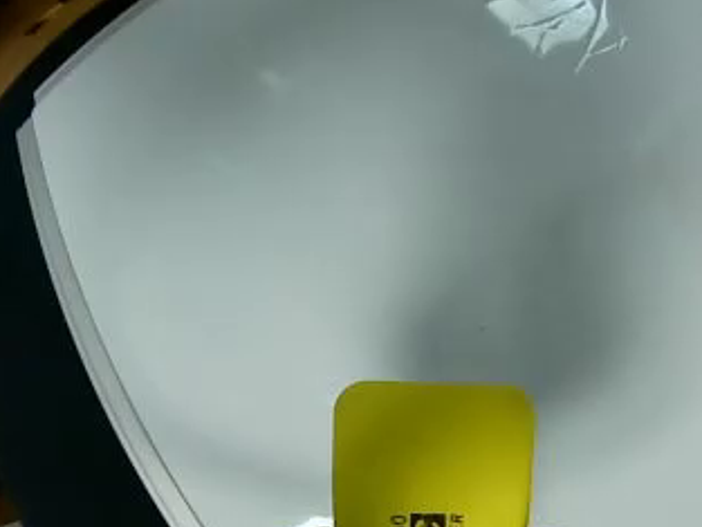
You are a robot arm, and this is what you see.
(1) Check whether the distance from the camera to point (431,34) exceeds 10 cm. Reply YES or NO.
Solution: YES
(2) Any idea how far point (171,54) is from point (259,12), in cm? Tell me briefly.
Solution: Estimated: 5.7 cm.
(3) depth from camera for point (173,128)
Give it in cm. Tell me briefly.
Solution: Roughly 24.1 cm from the viewpoint.
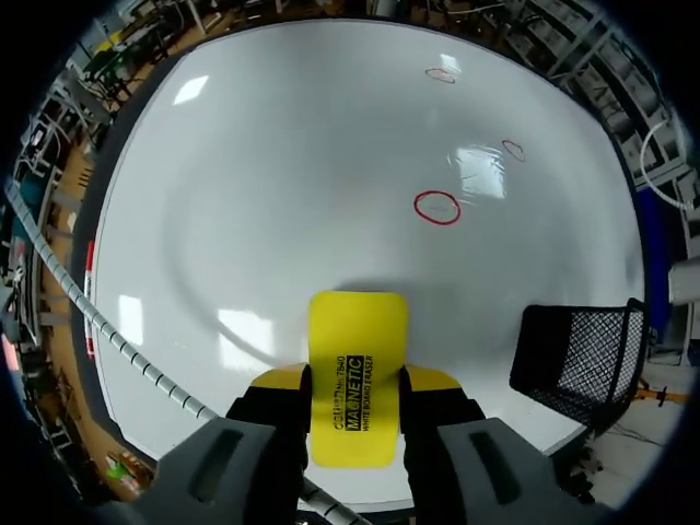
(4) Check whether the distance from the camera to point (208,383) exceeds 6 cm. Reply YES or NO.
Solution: YES
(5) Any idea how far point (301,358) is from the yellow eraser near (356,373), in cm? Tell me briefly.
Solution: Estimated: 5.2 cm.
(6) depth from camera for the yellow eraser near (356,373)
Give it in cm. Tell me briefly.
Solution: Roughly 9.7 cm from the viewpoint.
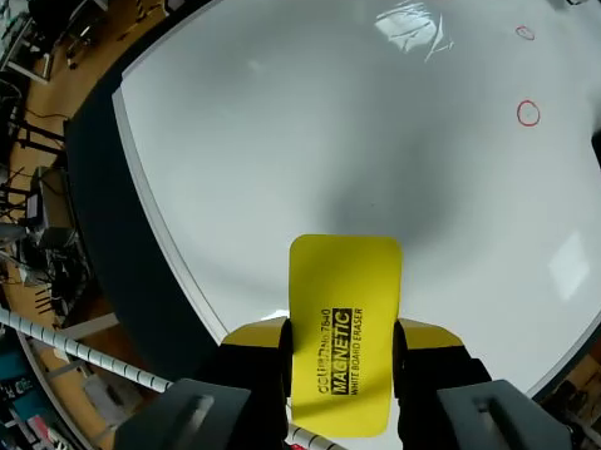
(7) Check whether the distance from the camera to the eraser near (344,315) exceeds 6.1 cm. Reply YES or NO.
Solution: YES
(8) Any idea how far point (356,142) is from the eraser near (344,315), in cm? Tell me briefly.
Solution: Estimated: 13.9 cm.
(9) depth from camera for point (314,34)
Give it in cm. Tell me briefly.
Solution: Roughly 20.0 cm from the viewpoint.
